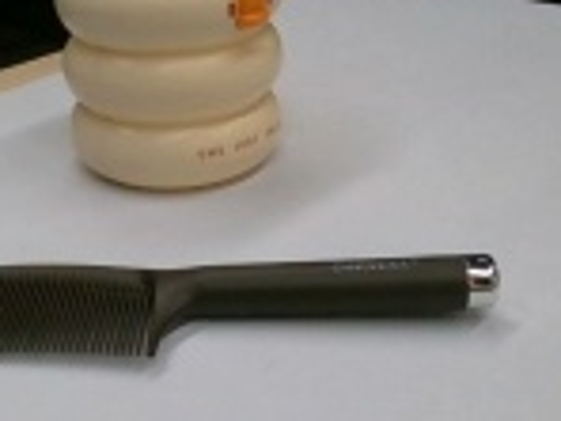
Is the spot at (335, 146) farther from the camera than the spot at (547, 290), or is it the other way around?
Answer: the spot at (335, 146)
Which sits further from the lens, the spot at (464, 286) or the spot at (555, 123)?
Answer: the spot at (555, 123)
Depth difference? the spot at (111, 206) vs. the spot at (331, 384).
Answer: 105 millimetres
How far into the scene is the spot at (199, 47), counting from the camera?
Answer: 349 millimetres
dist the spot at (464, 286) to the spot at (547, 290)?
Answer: 50 millimetres
